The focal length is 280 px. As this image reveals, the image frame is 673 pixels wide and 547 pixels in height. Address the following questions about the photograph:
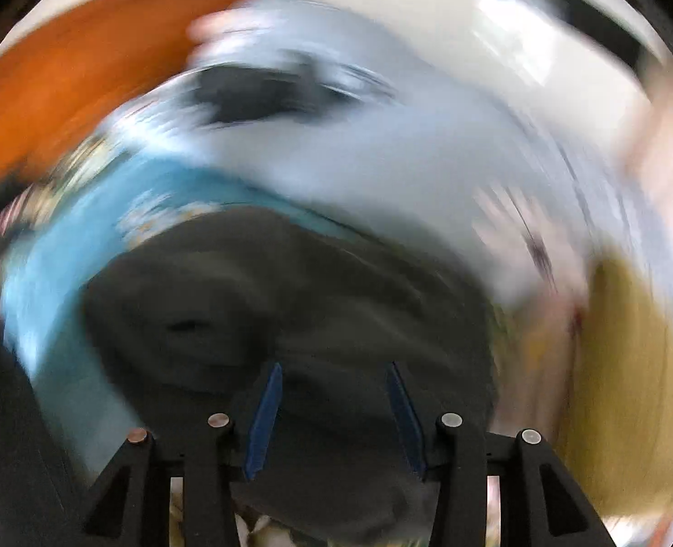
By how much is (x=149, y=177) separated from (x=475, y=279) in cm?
59.6

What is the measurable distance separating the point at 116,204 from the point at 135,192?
4.7 centimetres

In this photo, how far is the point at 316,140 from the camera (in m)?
0.42

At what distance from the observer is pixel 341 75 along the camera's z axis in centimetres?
47.6

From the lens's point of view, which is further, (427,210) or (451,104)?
(451,104)

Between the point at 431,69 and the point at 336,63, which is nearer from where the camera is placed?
the point at 336,63

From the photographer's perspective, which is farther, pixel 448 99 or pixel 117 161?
pixel 448 99

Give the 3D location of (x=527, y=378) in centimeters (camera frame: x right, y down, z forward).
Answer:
(16.4, 8.6, 18.4)

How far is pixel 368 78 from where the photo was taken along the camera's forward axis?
513mm

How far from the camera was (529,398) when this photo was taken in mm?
169

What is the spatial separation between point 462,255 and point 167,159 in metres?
0.58

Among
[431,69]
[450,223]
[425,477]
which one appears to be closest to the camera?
[425,477]

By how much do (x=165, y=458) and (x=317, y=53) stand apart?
0.65 metres

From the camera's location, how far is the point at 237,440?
0.211 feet

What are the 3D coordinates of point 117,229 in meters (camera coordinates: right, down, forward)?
(-0.378, -0.084, 0.367)

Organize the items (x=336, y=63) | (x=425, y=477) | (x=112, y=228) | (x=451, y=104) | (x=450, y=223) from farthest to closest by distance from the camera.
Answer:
(x=451, y=104)
(x=336, y=63)
(x=112, y=228)
(x=450, y=223)
(x=425, y=477)

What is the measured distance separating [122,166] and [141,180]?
148 mm

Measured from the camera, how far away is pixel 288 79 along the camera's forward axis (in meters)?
0.43

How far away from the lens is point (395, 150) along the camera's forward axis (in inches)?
15.71

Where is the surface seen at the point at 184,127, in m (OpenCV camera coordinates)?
(-0.316, -0.315, 0.464)

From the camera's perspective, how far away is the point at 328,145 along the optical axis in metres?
0.40

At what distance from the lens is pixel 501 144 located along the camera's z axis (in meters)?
0.47

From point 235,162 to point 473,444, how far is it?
1.471 feet
